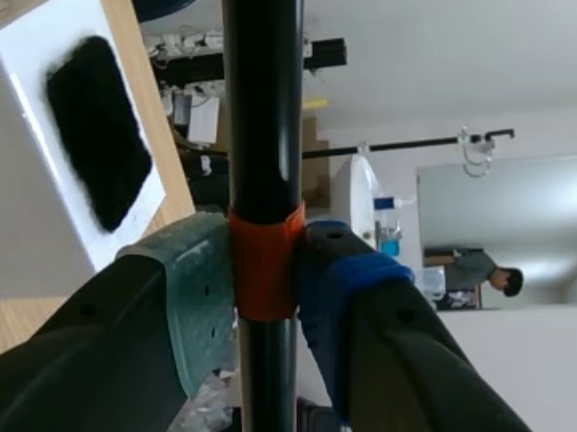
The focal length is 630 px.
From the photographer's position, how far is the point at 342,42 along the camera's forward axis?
1825 mm

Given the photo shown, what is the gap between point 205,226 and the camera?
0.116m

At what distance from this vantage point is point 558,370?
92.29 inches

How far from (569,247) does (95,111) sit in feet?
8.047

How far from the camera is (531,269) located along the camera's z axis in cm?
247.2

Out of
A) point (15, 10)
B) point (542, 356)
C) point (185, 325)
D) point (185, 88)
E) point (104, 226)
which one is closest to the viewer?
point (185, 325)

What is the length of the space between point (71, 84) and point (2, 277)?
0.120 meters

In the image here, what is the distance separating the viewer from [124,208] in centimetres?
37.4

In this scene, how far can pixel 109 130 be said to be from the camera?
1.204ft

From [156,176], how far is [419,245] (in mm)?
2189

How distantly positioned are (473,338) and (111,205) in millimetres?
2289

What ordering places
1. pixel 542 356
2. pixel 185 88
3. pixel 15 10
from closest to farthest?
pixel 15 10 < pixel 185 88 < pixel 542 356

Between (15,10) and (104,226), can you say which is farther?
(104,226)

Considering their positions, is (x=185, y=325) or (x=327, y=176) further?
(x=327, y=176)

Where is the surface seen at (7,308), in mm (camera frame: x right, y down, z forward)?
(-175, 58, 399)

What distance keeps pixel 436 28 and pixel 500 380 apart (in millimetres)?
1344

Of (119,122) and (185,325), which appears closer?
(185,325)

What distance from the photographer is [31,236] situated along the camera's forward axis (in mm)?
344

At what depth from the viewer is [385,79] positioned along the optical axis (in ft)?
7.558

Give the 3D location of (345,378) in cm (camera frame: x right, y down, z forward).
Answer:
(0.9, 2.6, 10.0)

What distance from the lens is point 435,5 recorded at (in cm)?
187.4

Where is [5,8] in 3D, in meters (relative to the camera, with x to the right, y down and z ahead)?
(-0.145, -0.106, 0.328)

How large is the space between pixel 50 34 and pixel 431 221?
94.22 inches
